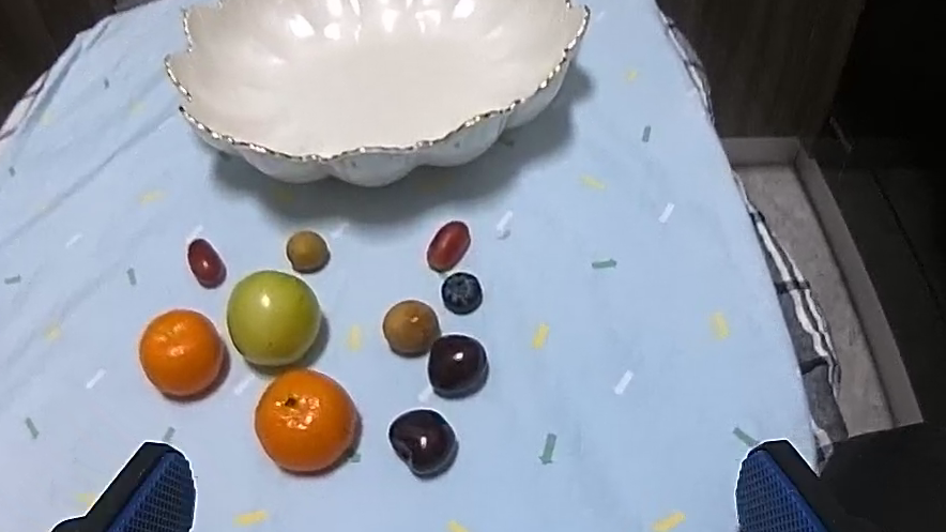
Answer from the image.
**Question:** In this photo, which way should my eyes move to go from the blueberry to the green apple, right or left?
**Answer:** left

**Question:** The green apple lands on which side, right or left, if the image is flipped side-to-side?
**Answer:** right

